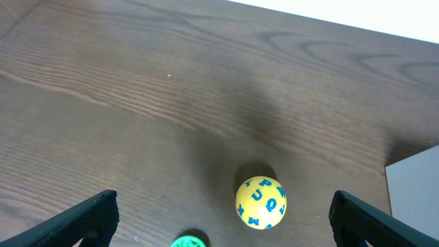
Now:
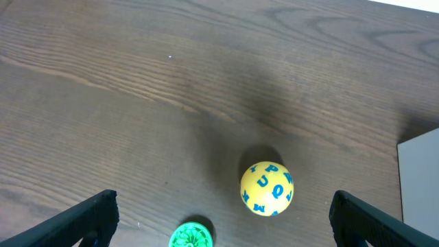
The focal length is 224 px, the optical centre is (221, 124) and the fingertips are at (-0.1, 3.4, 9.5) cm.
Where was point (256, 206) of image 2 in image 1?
[250, 220]
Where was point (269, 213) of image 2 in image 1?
[263, 226]
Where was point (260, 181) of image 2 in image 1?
[255, 195]
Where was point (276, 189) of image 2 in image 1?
[270, 202]
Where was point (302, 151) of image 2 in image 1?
[294, 166]
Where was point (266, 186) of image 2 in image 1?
[260, 200]
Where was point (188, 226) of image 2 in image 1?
[184, 240]
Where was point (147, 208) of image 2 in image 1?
[145, 222]
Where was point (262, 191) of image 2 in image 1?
[257, 205]
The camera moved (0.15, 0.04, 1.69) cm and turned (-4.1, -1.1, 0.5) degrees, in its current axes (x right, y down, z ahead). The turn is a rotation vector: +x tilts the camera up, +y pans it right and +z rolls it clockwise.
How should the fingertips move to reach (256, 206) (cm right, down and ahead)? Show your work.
Same point in image 1: (250, 220)
Lens distortion: small
With the camera's turn undone = (250, 220) rotated by (4.1, 1.1, -0.5) degrees = (254, 202)
Parallax in y = 202 - 206 = -4 px, too small to triangulate
Estimated depth: about 25.5 cm
Right of the camera: about 4.0 cm
Down from the camera: about 9.5 cm
From the fingertips = (right, down, depth) - fingertips = (4.0, 9.5, 25.5) - (-0.1, 3.4, 9.5) = (4.1, 6.1, 16.0) cm
Between the fingers? no
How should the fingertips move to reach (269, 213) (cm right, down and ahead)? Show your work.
Same point in image 1: (263, 226)
Lens distortion: small
With the camera's turn undone = (263, 226) rotated by (4.1, 1.1, -0.5) degrees = (267, 207)
Parallax in y = 207 - 213 = -6 px, too small to triangulate
Estimated depth: about 25.6 cm
Right of the camera = (x - centre x) * depth / focal length = (269 - 221) * 25.6 / 224 = 5.5 cm
Down from the camera = (y - centre y) * depth / focal length = (213 - 124) * 25.6 / 224 = 10.2 cm
From the fingertips = (right, down, depth) - fingertips = (5.5, 10.2, 25.6) - (-0.1, 3.4, 9.5) = (5.6, 6.8, 16.1) cm
Between the fingers? no
